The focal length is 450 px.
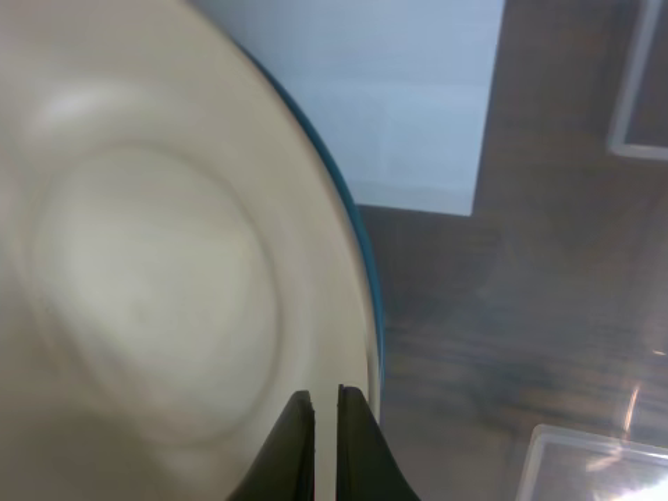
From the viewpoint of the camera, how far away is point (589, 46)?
143mm

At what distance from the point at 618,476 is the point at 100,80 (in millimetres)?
237

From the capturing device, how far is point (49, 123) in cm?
16.3

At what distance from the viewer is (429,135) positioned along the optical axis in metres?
0.156

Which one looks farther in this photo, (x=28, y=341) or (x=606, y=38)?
(x=28, y=341)

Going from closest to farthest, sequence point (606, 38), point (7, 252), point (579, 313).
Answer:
point (606, 38) → point (579, 313) → point (7, 252)

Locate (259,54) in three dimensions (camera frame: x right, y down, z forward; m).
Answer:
(-0.027, -0.070, 0.159)

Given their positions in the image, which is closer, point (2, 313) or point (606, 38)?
point (606, 38)

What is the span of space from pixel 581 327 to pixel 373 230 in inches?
3.18

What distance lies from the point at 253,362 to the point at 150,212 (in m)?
0.070

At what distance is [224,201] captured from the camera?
16.0 cm

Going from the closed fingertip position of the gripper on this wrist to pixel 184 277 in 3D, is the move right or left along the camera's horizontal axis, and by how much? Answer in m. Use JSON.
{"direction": "left", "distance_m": 0.054}

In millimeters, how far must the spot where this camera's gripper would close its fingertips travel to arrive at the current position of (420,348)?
88

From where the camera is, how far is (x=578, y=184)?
152 mm

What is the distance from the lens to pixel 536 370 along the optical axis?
168mm

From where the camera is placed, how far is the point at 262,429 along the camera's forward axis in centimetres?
17.4

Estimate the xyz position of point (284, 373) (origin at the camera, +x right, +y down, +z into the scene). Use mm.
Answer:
(-18, 45, 165)

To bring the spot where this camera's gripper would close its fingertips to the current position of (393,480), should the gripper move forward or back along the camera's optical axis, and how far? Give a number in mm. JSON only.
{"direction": "back", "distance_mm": 34}

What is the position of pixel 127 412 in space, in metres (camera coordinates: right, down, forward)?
(-0.091, 0.071, 0.194)

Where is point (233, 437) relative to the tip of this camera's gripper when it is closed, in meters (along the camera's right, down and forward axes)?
(-0.037, 0.041, 0.086)

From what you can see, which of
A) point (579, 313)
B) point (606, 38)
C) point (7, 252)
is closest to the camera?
point (606, 38)

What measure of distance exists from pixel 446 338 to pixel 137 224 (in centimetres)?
12.6

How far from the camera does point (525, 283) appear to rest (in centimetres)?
16.2

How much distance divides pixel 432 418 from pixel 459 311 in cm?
4.6

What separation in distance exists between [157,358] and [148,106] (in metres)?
0.101

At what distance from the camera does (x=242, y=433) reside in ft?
0.587
